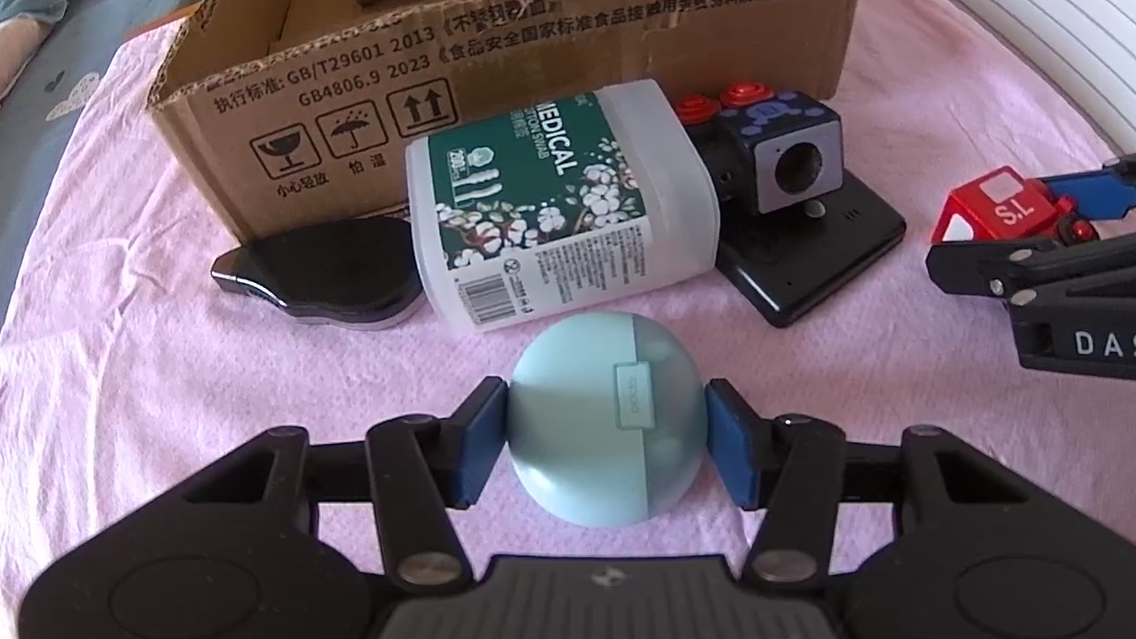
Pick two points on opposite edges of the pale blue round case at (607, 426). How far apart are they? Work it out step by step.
Actual size ≈ 5.3 cm
Edges: (607, 312), (607, 526)
Size in the image = 526 − 312 = 214 px
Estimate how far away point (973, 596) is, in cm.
4.8
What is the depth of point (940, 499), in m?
0.07
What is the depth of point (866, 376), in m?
0.17
